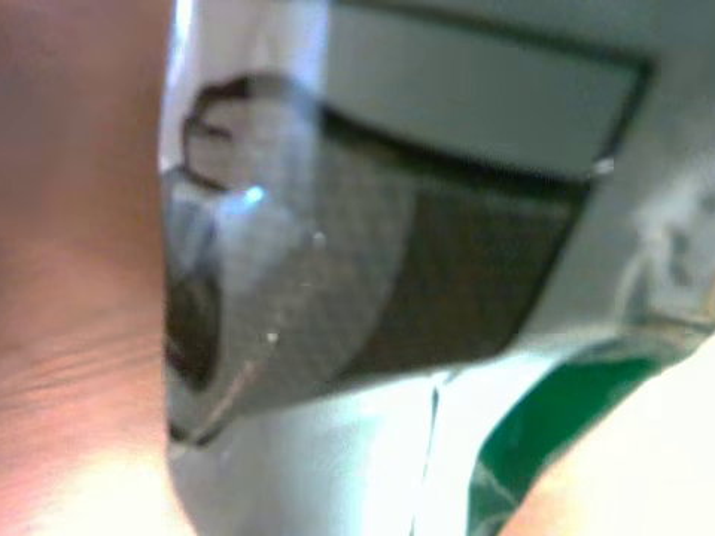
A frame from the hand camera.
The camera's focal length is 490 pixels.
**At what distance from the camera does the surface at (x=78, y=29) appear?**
I'd say 340 millimeters.

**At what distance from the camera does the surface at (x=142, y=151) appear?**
I'd say 346 millimeters.

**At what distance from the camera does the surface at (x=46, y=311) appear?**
I'd say 386 millimeters.

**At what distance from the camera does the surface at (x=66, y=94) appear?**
I'd say 350 millimeters.

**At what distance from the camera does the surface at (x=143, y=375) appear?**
I'd say 379 millimeters.

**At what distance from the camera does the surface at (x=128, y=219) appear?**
I'd say 357 millimeters.

